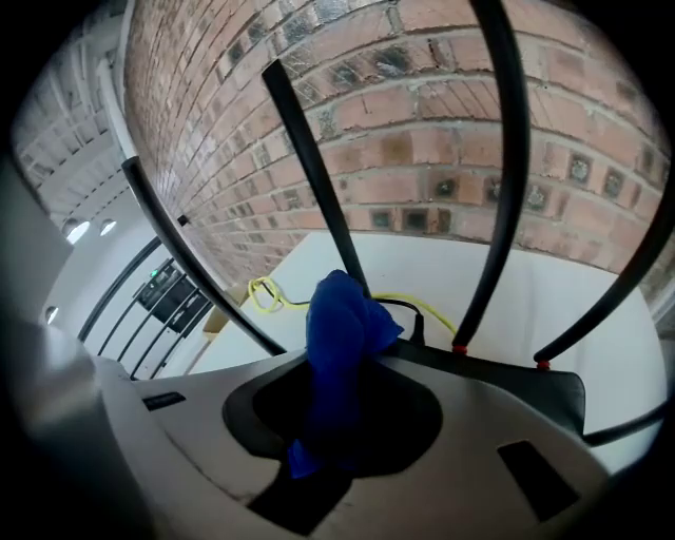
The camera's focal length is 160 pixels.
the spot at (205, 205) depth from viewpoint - 67.0 centimetres
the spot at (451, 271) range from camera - 20.5 centimetres
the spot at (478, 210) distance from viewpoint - 19.2 centimetres
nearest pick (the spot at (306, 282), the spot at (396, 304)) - the spot at (396, 304)
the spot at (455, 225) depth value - 23.0 centimetres
